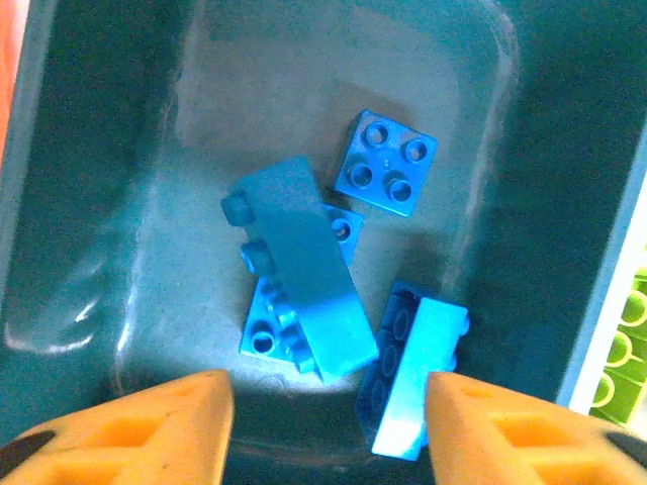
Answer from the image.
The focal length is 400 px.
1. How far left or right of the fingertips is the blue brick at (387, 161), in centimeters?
Right by 2.3 centimeters.
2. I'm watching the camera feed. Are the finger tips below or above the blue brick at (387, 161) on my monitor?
Below.
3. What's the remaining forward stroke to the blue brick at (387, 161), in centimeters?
8.3 centimeters.
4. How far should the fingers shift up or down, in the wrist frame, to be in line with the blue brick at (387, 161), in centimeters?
Up by 3.3 centimeters.
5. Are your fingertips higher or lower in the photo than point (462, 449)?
Higher.
